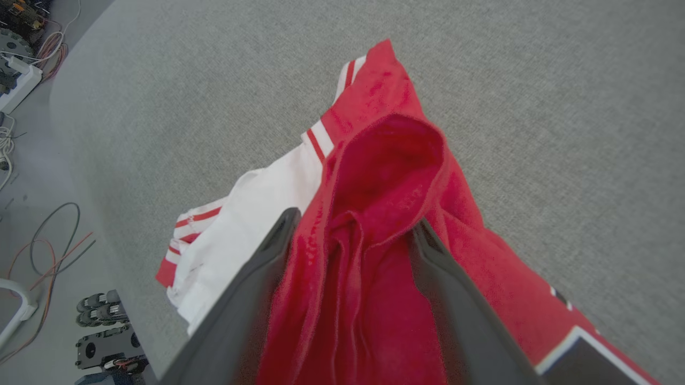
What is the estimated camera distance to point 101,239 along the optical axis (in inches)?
9.12

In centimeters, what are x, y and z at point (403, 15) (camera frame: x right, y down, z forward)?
(4.3, -12.0, 17.7)

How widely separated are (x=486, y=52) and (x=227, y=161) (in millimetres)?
183

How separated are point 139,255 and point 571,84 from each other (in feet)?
1.023

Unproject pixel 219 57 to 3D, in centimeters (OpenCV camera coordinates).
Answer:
(-10.4, -11.5, 22.3)

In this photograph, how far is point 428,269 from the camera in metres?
0.082

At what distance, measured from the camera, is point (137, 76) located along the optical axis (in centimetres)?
26.1

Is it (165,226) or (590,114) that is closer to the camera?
(590,114)

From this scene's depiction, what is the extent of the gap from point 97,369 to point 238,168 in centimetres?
50.8

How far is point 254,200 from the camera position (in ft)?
0.473

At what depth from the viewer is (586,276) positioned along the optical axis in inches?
4.39

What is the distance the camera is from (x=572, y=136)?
128mm

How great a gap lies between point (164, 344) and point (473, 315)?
209 millimetres

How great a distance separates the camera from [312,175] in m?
0.141

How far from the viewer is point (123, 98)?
260 millimetres

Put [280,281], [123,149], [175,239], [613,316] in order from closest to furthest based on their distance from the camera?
[280,281] → [613,316] → [175,239] → [123,149]

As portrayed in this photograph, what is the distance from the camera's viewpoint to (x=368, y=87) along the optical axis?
0.132 meters

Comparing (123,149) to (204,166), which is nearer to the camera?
(204,166)

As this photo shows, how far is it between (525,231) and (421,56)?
0.386 feet

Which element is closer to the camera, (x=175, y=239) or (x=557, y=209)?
(x=557, y=209)

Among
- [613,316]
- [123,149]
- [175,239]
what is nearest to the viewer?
[613,316]

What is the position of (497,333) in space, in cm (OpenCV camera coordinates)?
(3.7, 3.3, 6.0)

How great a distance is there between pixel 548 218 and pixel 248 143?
183mm
